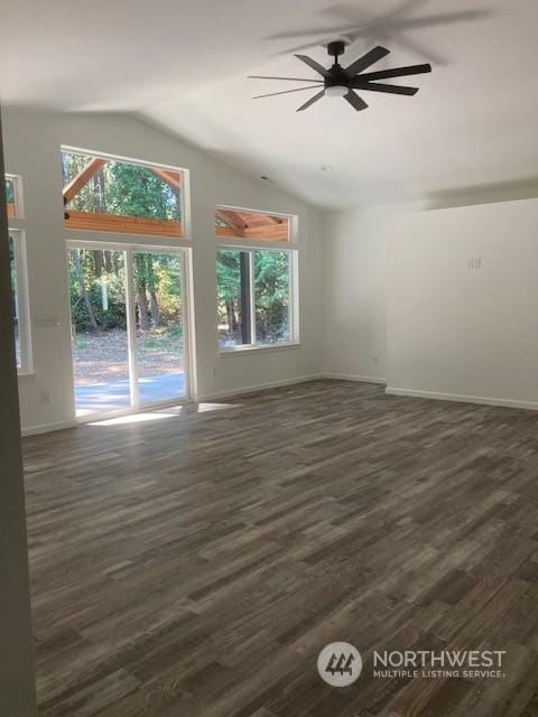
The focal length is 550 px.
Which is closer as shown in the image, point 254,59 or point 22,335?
point 254,59

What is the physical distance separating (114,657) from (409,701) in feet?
3.63

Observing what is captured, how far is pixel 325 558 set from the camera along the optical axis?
115 inches

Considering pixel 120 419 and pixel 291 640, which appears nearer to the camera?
pixel 291 640

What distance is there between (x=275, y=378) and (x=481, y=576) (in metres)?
6.02

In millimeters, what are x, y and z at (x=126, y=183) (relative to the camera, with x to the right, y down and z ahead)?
(-1716, -2106, 6645)

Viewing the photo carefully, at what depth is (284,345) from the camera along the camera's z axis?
8695 millimetres

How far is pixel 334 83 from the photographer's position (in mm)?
4305

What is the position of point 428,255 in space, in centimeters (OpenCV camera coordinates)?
(209, -134, 723)

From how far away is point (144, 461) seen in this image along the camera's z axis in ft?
15.6

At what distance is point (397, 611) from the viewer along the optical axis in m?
2.41

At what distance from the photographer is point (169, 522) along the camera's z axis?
135 inches

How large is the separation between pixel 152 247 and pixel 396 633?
557cm

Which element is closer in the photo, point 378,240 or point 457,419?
point 457,419

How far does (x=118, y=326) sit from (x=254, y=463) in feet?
9.55

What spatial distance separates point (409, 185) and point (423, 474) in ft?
15.6

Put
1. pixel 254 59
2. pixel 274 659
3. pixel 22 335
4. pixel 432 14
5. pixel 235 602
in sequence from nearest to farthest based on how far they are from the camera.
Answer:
pixel 274 659
pixel 235 602
pixel 432 14
pixel 254 59
pixel 22 335

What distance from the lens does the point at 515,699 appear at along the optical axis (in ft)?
6.12

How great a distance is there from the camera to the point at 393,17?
417cm

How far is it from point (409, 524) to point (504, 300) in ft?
14.0

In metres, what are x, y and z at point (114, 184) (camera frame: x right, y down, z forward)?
(-1.82, -2.06, 6.54)

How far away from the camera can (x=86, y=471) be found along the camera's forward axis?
4527 mm

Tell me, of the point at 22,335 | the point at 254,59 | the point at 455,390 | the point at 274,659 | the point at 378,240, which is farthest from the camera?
the point at 378,240
